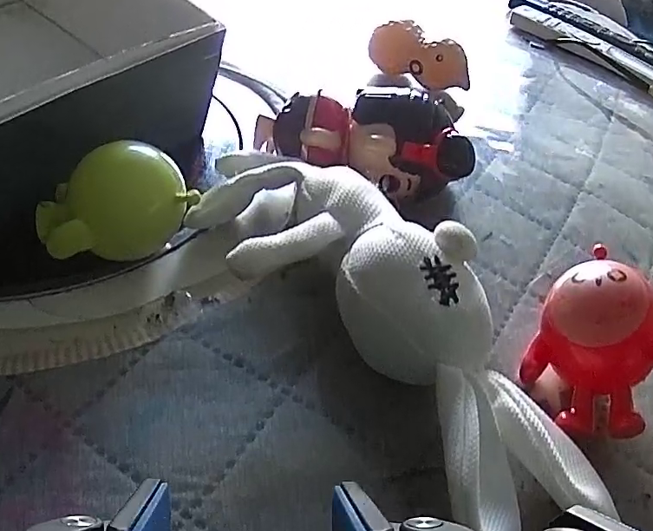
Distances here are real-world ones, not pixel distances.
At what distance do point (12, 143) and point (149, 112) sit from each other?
0.079m

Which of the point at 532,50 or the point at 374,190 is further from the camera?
the point at 532,50

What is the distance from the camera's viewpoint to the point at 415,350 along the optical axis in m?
0.196

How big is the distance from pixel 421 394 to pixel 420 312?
0.042 meters

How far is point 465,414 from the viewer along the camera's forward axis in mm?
182

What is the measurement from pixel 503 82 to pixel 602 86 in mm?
114

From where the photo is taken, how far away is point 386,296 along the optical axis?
20.1cm

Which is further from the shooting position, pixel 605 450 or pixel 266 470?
pixel 605 450

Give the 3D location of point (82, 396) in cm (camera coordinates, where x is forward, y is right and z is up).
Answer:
(20.1, -8.1, -4.3)

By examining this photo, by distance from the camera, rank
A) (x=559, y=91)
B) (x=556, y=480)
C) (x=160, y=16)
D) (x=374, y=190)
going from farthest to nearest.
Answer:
(x=559, y=91), (x=160, y=16), (x=374, y=190), (x=556, y=480)

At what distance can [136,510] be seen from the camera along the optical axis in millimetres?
111

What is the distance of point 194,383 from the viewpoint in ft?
0.700

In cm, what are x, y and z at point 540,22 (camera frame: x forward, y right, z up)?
(55.9, 20.6, 23.3)

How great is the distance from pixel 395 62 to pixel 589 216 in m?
0.162

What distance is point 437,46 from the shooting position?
39.5 centimetres

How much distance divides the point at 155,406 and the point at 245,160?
0.387 ft

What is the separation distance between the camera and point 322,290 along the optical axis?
0.257 meters

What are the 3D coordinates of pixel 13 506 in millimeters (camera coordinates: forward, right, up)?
(166, -93, -71)

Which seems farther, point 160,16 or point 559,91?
point 559,91

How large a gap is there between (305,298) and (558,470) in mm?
117

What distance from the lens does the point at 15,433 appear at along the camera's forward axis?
0.185 m

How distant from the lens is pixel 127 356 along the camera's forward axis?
0.711ft

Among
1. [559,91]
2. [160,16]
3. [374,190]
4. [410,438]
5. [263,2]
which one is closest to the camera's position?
[410,438]
